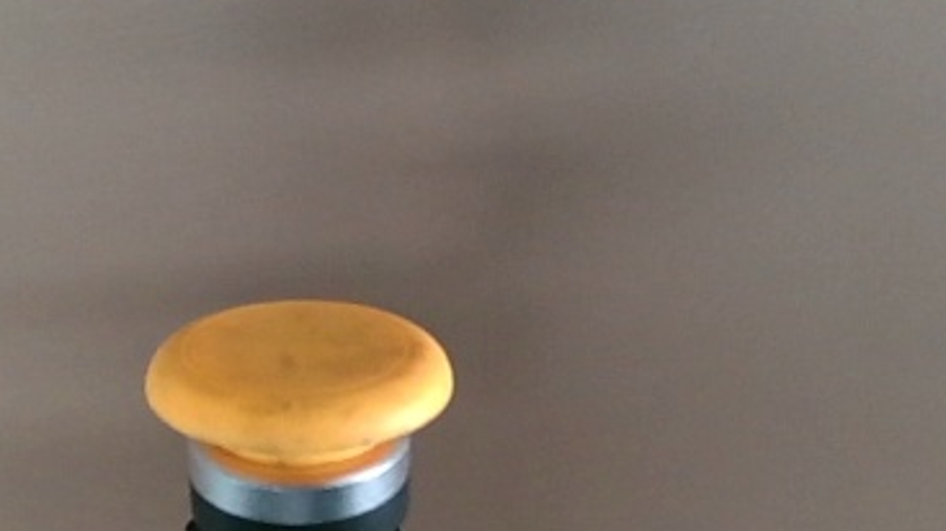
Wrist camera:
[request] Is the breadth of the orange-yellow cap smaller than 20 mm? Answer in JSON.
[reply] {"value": false}
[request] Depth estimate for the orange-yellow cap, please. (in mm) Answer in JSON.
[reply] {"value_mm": 126}
